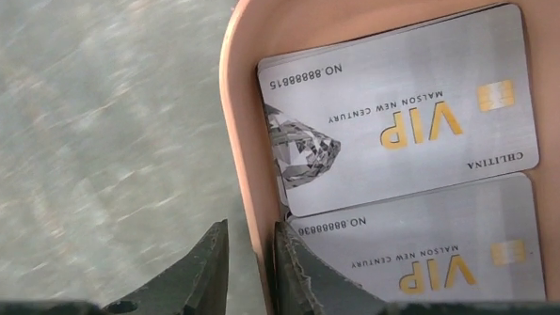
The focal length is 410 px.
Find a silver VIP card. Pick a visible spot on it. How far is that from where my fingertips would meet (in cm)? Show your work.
Where the fingertips would meet: at (250, 229), depth ≈ 15.0 cm
Silver VIP card: at (399, 114), depth ≈ 13.8 cm
Ahead = object depth − fingertip depth = 13.8 − 15.0 = -1.2 cm
Right of the fingertips ≈ 5.1 cm
Down from the fingertips ≈ -4.0 cm
Total distance = √(ahead² + right² + down²) = √((-1.2)² + 5.1² + (-4.0)²) = 6.6 cm
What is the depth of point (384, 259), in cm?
15.0
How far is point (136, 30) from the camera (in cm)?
15.6
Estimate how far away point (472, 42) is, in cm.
13.2
